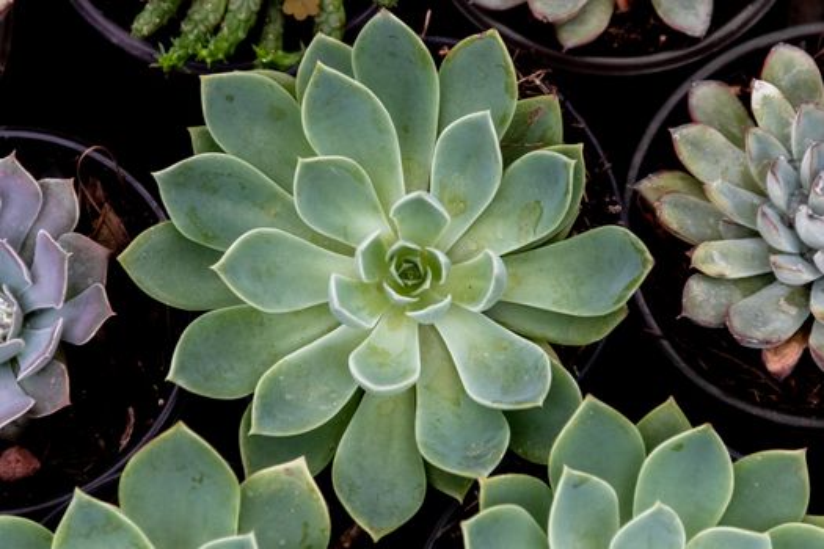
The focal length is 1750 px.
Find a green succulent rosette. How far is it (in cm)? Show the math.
Pixel: (385, 265)
Endpoints: (277, 72), (493, 468)
Size in pixels = sqrt((493 - 277)^2 + (468 - 72)^2) = 451 px
Actual size ≈ 11.3 cm
Distance from the camera = focal length * actual size / size in pixels = 1750 * 11.3 / 451 = 43.8 cm
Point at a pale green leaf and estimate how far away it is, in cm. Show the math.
Pixel: (240, 347)
Endpoints: (170, 374), (331, 316)
Size in pixels = sqrt((331 - 170)^2 + (374 - 316)^2) = 171 px
Actual size ≈ 4.3 cm
Distance from the camera = focal length * actual size / size in pixels = 1750 * 4.3 / 171 = 44.0 cm
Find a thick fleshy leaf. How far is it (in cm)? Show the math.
Pixel: (402, 90)
Endpoints: (380, 11), (426, 189)
Size in pixels = sqrt((426 - 380)^2 + (189 - 11)^2) = 184 px
Actual size ≈ 4.6 cm
Distance from the camera = focal length * actual size / size in pixels = 1750 * 4.6 / 184 = 43.7 cm
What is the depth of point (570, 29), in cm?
48.5
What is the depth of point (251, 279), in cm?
42.6
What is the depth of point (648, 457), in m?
0.417
